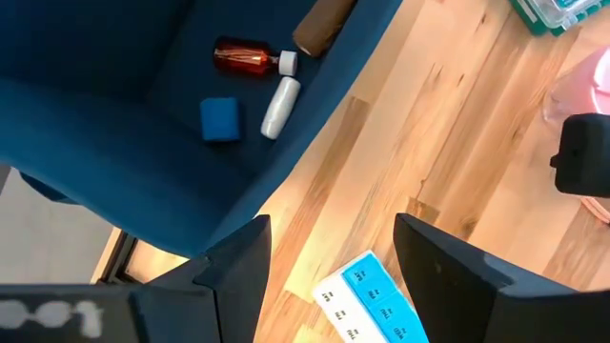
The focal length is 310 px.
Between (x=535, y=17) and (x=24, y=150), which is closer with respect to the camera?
(x=24, y=150)

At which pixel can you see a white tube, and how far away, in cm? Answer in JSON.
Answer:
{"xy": [280, 107], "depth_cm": 39.2}

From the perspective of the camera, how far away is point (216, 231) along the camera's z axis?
18.9 centimetres

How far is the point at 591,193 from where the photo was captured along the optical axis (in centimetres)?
22.2

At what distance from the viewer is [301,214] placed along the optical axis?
414mm

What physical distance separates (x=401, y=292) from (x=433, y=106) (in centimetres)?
23.7

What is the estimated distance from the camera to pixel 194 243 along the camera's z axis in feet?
0.585

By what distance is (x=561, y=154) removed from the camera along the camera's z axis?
0.240m

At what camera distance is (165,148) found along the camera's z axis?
1.013 ft

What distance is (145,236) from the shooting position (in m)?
0.165

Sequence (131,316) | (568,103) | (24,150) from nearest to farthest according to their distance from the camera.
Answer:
(131,316) → (24,150) → (568,103)

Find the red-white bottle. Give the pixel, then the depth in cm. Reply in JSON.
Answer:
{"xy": [245, 57], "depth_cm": 39.4}

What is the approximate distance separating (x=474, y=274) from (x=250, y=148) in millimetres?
370

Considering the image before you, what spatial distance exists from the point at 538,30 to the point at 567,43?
0.041 metres

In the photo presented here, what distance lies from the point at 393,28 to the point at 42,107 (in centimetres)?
38.3

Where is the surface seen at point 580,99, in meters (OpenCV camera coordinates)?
(0.259, -0.071, 0.289)

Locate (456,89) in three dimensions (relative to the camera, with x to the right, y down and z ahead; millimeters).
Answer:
(184, -106, 381)

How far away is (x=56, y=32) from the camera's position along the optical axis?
29.2 centimetres

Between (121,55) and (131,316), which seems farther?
(121,55)
